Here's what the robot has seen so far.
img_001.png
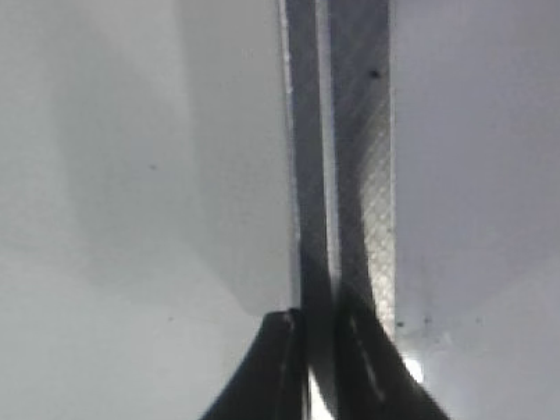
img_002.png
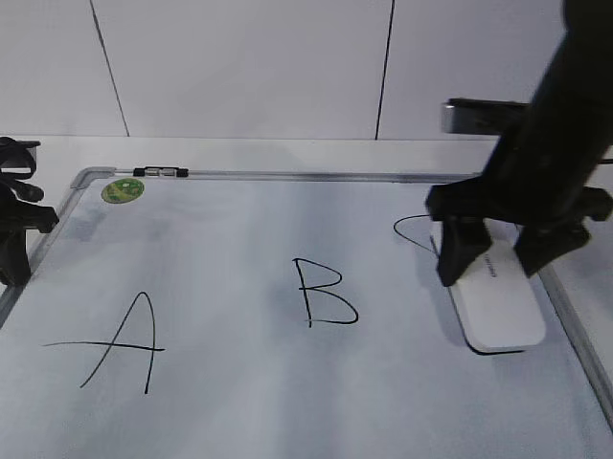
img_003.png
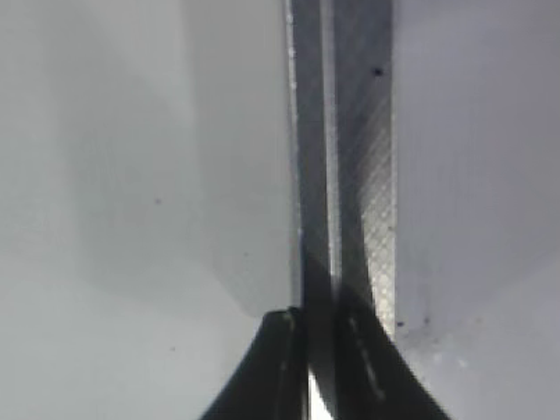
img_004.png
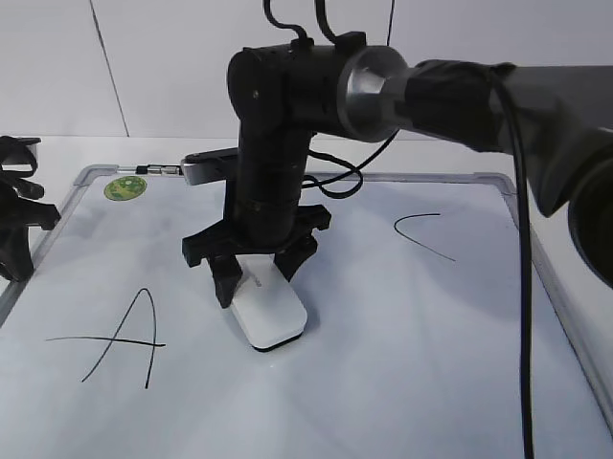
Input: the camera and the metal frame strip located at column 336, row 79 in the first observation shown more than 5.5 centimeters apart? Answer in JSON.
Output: {"estimate": true}
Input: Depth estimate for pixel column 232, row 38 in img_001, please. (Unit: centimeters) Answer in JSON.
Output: {"estimate_cm": 11.5}
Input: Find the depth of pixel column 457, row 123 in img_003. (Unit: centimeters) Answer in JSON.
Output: {"estimate_cm": 11.9}
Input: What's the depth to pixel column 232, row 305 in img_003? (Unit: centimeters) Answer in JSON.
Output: {"estimate_cm": 13.5}
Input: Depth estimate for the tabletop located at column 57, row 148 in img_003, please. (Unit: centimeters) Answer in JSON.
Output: {"estimate_cm": 12.4}
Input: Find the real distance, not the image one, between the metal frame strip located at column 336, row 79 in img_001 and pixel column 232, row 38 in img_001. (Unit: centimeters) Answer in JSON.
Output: {"estimate_cm": 1.9}
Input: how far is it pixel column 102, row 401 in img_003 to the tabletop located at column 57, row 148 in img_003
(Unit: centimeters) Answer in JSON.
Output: {"estimate_cm": 5.4}
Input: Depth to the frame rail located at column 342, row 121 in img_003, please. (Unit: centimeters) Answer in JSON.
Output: {"estimate_cm": 11.6}
